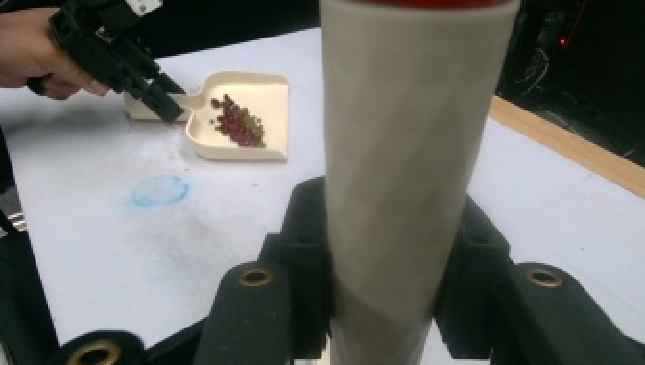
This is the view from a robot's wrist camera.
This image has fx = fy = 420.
<question>What depth would a depth sensor at the camera report for the spot at pixel <592, 127>?</question>
<answer>177 cm</answer>
<question>Would the spot at pixel <565, 47> be farther from the viewpoint than the spot at pixel <240, 54>? True or false?</question>
<answer>True</answer>
<question>Relative to the camera, is the spot at pixel <411, 214> nearer than the spot at pixel <229, 171>? True or false?</question>
<answer>True</answer>
<question>quick q: the spot at pixel <363, 285> under 10 cm from the cam? True or false?</question>
<answer>True</answer>
<question>How far from the camera would you say the spot at pixel <419, 29> is?</question>
<answer>5 cm</answer>
<question>How far is the spot at pixel <240, 54> from the spot at pixel <229, 171>?</question>
<answer>29 cm</answer>
